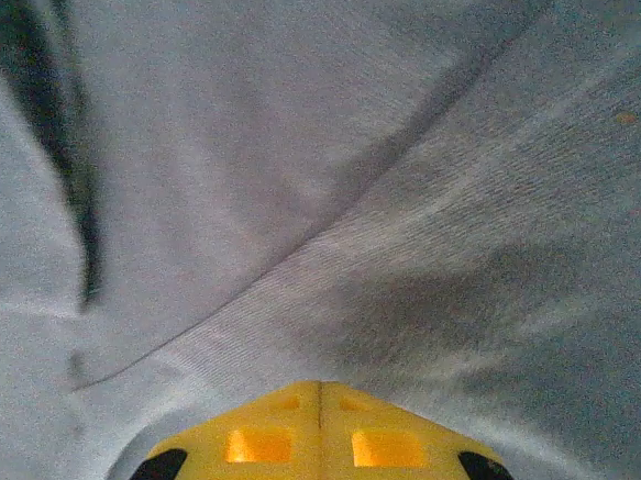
(1) Find which of the surface at (232, 444) and the surface at (57, 279) lies farther from the camera.
Solution: surface at (57, 279)
(2) Find which of the surface at (550, 275) and the surface at (273, 311) lies farther from the camera.
Solution: surface at (273, 311)
(3) Find which of the surface at (630, 428) and the surface at (223, 460) lies farther from the camera.
Solution: surface at (630, 428)
(4) Looking at this photo, what's the depth of the surface at (533, 41)? Use mm. Leave out the unit.
Solution: 66
(5) What is the Euclidean distance between the surface at (273, 311) and the surface at (533, 41)? Use mm. Leave out the unit.
Solution: 78
(6) Give the 3D distance separating the surface at (57, 279) and the surface at (550, 275). Use mm. Leave out the unit.
Solution: 143
(7) What's the length of the vector from the surface at (630, 428) to the surface at (223, 460)? Use mm. Leave out the unit.
Solution: 79
